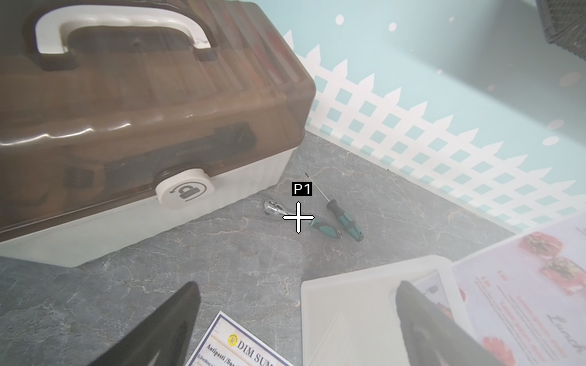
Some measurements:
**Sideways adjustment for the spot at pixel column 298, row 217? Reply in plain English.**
To be in line with the spot at pixel column 298, row 217, the fingertips should slide 0.5 cm to the right.

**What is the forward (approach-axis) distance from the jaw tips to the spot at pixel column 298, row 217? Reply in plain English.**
In the pointing direction, the distance still to close between the jaws and the spot at pixel column 298, row 217 is 23.9 cm.

